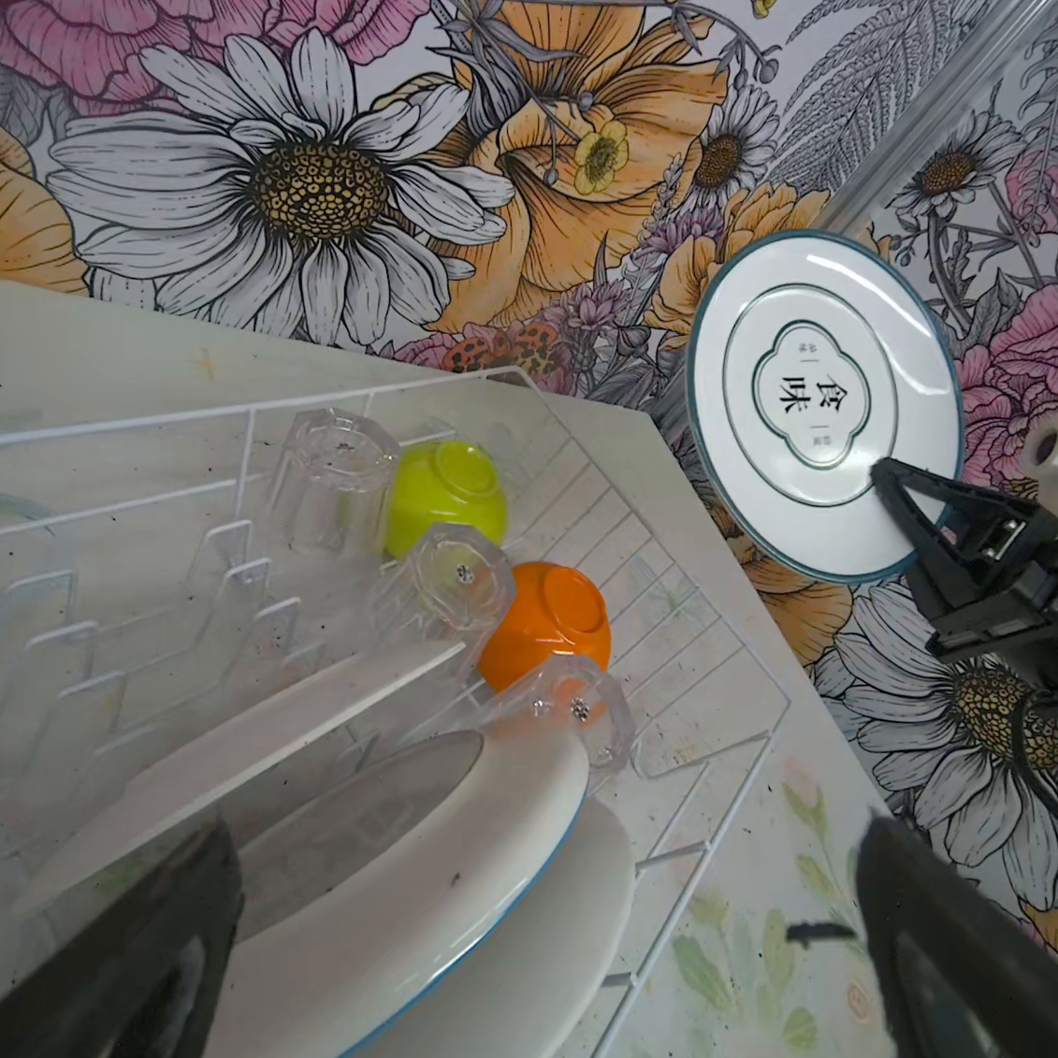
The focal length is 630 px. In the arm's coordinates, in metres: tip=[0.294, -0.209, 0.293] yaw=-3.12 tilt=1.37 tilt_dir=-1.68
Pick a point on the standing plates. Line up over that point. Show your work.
Standing plates: at (414, 874)
Spot straight below the gripper: (329, 1020)
Gap right in the image ≈ 0.018 m
Gap up in the image ≈ 0.034 m
Image right, in the arm's axes = (cos(yaw), sin(yaw)) = (cos(-3.12), sin(-3.12)) = (-1.000, -0.022)
Image up, in the arm's axes = (-sin(yaw), cos(yaw)) = (0.022, -1.000)
Move = gap right × image right + gap up × image up = 0.018 × (-1.000, -0.022) + 0.034 × (0.022, -1.000) = (-0.017, -0.034) m
Goal = tip + move = (0.294, -0.209) + (-0.017, -0.034) = (0.277, -0.243) m
Distance to move = √((-0.017)² + (-0.034)²) = 0.038 m
Lined up before the move (within 0.02 m)? 0.038 ≥ 0.02, so no
